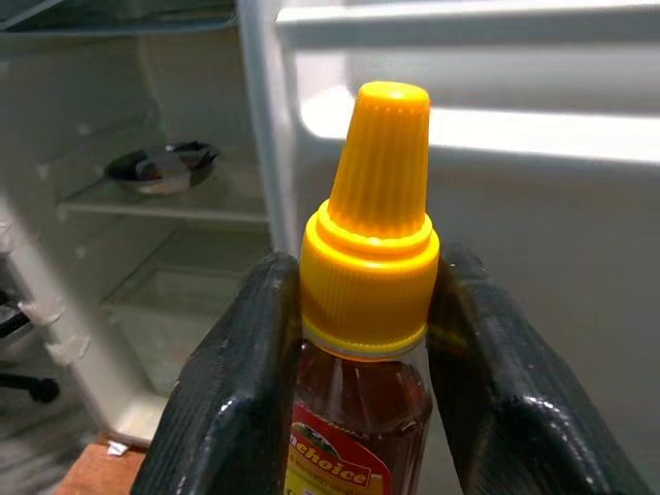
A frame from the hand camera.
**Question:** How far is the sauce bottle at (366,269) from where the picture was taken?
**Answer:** Approximately 2.8 inches.

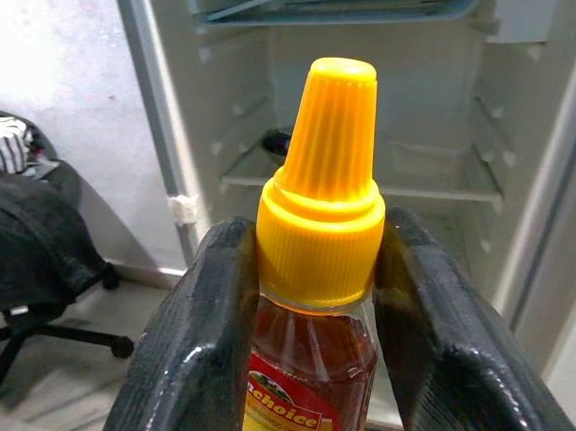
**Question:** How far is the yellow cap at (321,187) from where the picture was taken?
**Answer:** Approximately 2.9 inches.

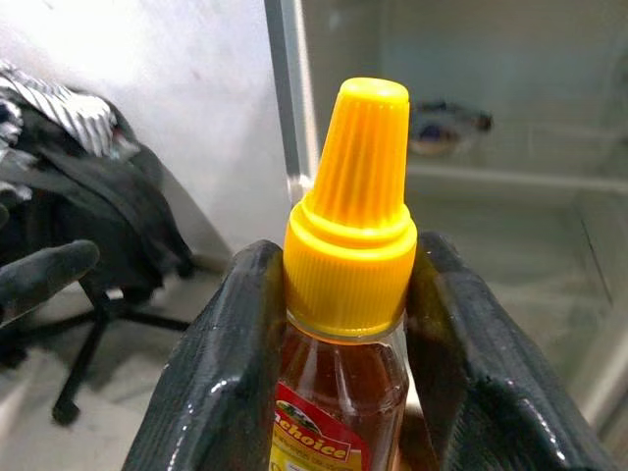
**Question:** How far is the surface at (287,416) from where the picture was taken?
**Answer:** Approximately 3.8 inches.

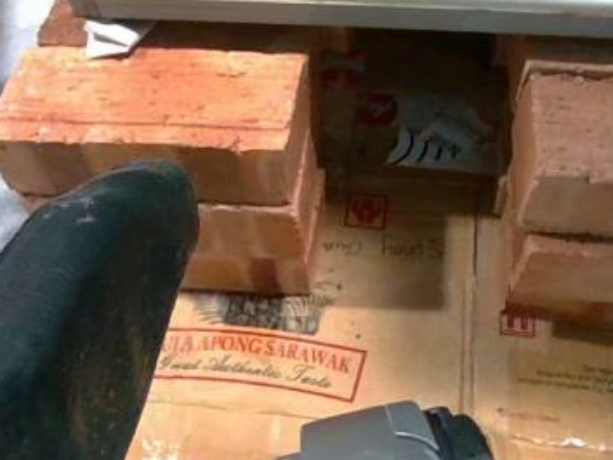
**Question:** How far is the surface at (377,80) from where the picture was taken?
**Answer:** Approximately 28.8 inches.

